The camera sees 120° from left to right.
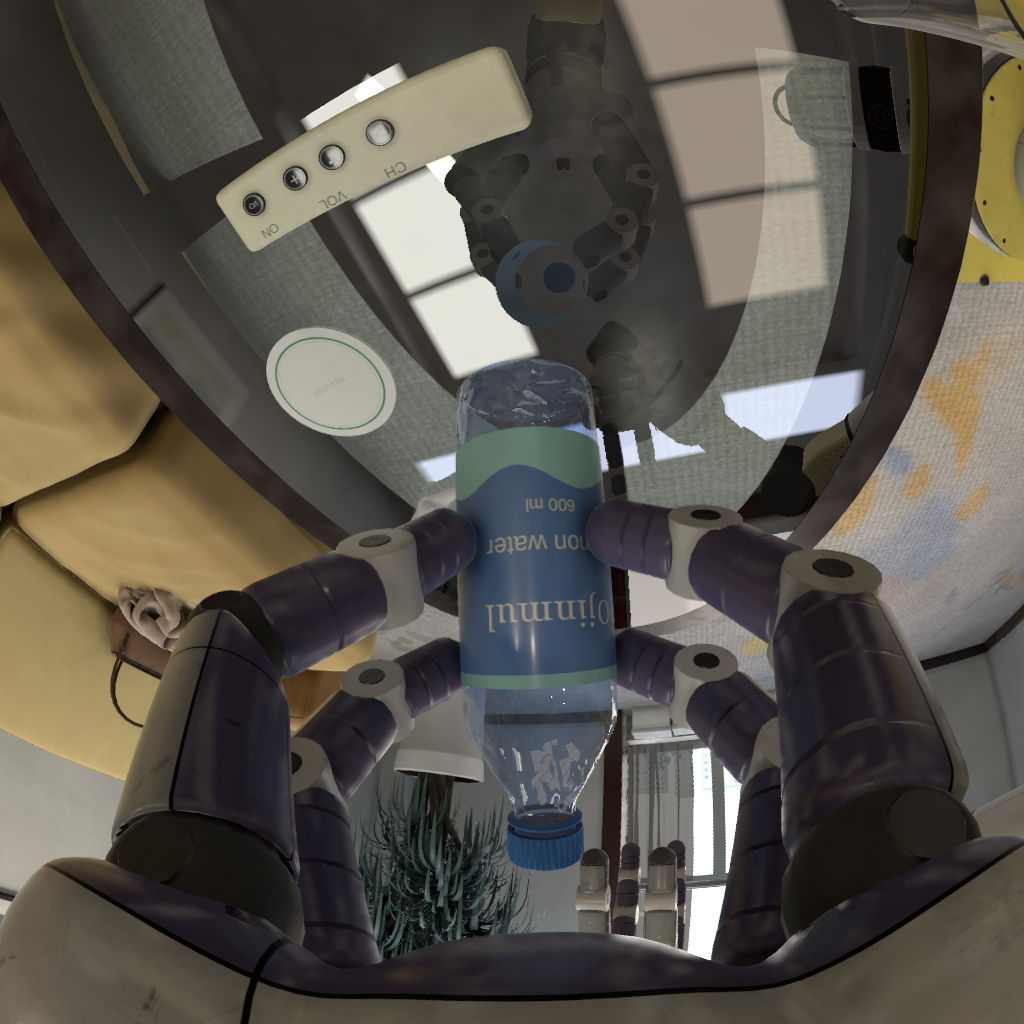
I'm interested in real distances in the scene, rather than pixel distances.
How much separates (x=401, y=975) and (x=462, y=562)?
0.490ft

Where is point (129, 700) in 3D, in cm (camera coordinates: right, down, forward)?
(-101.3, 49.9, 95.0)

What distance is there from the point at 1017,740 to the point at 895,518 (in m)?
2.239

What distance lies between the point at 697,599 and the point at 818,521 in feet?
1.027

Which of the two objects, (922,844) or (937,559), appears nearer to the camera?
(922,844)

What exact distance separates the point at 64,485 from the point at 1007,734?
412.7 cm

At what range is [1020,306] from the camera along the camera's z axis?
1.837 feet

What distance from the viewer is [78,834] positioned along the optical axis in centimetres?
103.6

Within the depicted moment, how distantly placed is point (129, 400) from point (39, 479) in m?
0.273

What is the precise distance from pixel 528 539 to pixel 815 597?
105 mm

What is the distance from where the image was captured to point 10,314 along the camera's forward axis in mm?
309

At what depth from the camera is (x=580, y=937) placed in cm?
3.6

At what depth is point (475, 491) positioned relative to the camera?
0.193 meters

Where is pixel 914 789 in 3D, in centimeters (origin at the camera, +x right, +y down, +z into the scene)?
(5.2, 3.6, 4.1)

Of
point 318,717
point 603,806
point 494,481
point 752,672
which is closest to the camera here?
point 318,717

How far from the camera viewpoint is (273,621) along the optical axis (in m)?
0.113

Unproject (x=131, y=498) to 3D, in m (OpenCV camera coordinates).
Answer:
(-0.535, -0.019, 0.543)

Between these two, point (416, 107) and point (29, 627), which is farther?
point (29, 627)

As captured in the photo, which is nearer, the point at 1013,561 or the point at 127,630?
the point at 127,630

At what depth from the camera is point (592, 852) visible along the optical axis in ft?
1.121

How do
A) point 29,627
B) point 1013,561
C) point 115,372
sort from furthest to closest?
point 1013,561 → point 29,627 → point 115,372

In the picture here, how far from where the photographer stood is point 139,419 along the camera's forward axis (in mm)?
515

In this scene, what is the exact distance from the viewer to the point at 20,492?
56.2 centimetres
